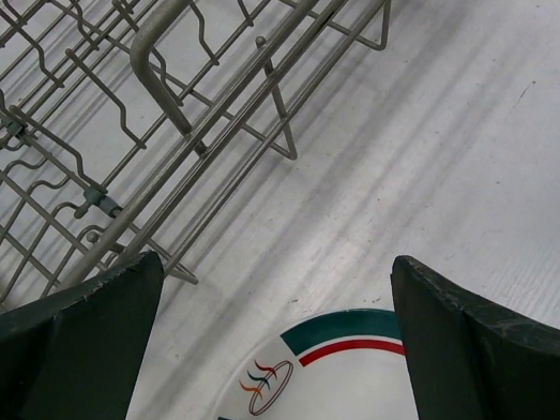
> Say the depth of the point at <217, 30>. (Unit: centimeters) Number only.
38.8
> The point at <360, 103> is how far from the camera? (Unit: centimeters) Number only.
34.3
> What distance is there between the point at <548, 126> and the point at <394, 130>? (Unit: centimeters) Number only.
11.3
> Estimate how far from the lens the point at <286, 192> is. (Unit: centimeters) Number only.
32.9
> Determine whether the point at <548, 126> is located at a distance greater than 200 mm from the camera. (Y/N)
Y
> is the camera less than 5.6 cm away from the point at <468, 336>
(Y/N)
N
